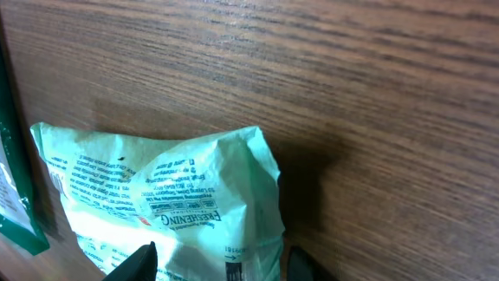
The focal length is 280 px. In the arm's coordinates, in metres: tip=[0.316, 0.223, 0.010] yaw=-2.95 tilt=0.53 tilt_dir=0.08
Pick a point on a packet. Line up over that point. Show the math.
Packet: pixel (181, 194)
Where the gripper would land: (221, 258)
Offset right in the picture ≈ -0.009 m
Offset up in the picture ≈ 0.027 m
Picture right, in the arm's axes = (cos(yaw), sin(yaw)) = (cos(-2.95), sin(-2.95)) = (-0.982, -0.190)
Picture up, in the arm's axes = (-sin(yaw), cos(yaw)) = (0.190, -0.982)
Move = offset right × picture right + offset up × picture up = -0.009 × (-0.982, -0.190) + 0.027 × (0.190, -0.982) = (0.014, -0.025) m
Goal = tip + move = (0.316, 0.223) + (0.014, -0.025) = (0.330, 0.198) m
Length of the move = √(0.014² + (-0.025)²) = 0.029 m
Lined up before the move (within 0.02 m)? 0.029 ≥ 0.02, so no
